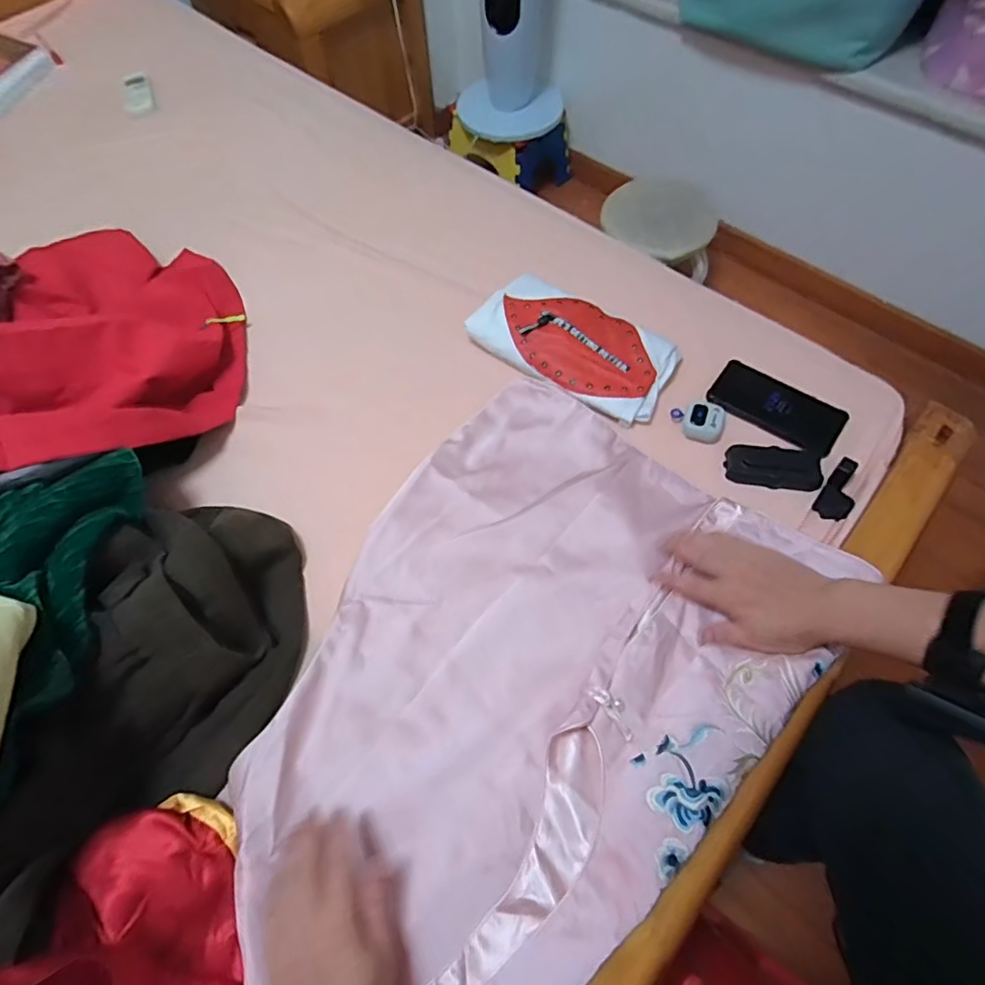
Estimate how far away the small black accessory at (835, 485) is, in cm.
64.6
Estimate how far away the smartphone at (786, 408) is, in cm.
71.4
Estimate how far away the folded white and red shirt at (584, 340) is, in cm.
75.3
